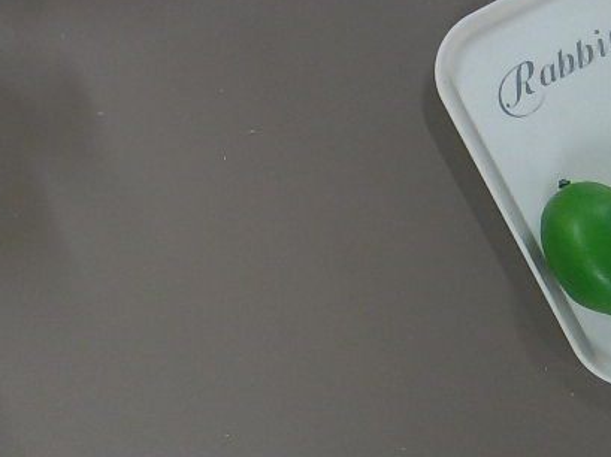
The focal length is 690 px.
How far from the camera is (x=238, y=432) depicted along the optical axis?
0.391 metres

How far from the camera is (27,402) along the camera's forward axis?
398 mm

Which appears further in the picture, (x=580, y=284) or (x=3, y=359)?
(x=3, y=359)

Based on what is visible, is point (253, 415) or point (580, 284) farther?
point (253, 415)

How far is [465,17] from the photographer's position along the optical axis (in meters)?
0.391

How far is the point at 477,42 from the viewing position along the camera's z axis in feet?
1.276

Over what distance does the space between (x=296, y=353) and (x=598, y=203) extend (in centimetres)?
17.6

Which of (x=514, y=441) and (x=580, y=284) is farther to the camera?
(x=514, y=441)

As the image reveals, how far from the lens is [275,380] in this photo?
0.391 metres

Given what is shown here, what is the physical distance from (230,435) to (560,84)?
26.8 centimetres

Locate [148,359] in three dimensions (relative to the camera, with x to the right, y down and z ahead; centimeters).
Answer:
(-9.0, 7.5, 39.5)

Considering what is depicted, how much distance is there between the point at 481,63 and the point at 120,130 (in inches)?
8.21

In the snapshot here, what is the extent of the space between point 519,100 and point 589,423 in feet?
0.590

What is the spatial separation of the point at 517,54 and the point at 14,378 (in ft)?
1.116

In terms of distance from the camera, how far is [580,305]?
1.244 ft

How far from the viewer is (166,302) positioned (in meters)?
0.396

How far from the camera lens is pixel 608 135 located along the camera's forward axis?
382mm

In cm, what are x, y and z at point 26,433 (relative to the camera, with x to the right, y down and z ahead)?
(-16.1, 11.9, 39.8)

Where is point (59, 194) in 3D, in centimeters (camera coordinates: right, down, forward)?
(-14.3, -2.0, 40.1)

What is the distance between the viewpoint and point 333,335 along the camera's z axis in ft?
1.278

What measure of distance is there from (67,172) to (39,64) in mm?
66
